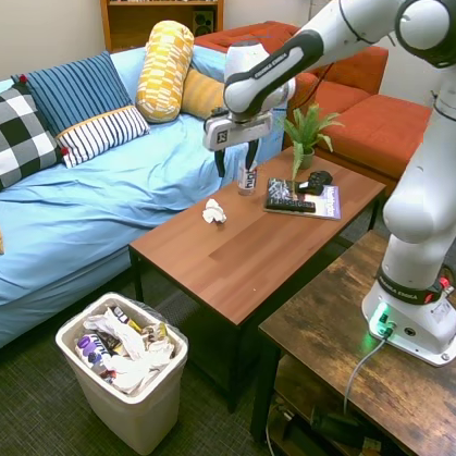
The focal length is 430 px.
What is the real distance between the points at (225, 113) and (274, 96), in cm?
16.4
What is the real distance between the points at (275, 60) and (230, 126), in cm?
27.4
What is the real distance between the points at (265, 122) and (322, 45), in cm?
37.1
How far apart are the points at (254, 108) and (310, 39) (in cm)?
18.0
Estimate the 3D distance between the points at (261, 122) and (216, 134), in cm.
14.5
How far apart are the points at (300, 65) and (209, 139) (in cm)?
32.6
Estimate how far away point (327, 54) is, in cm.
78.0
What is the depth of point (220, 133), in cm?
106.2
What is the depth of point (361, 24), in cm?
72.7
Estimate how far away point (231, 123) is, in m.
1.06
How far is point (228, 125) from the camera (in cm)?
106.0
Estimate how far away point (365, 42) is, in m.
0.76
